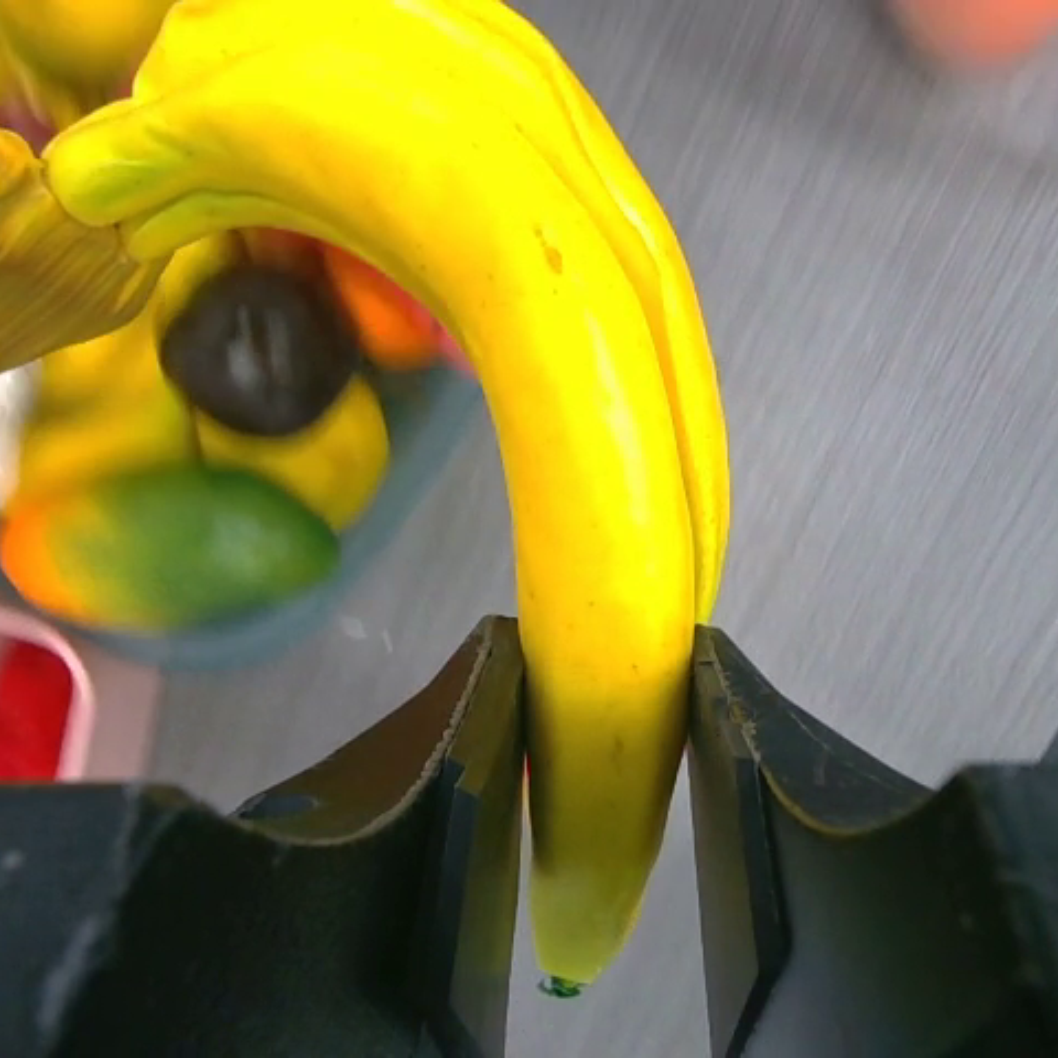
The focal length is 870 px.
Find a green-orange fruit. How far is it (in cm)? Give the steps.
Position in the image: (162, 549)
Edge pixels: (8, 576), (320, 520)
Size in pixels = √((320 − 8)² + (576 − 520)²) = 317 px
True size ≈ 10.9 cm
Distance from the camera = focal length × true size / size in pixels = 870 × 10.9 / 317 = 29.9 cm
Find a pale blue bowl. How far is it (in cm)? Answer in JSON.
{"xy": [430, 406], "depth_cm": 39.7}
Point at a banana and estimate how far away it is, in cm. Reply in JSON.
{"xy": [179, 164], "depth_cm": 13.5}
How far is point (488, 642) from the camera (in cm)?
12.9
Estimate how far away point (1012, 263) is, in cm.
38.4
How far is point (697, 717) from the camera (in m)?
0.119
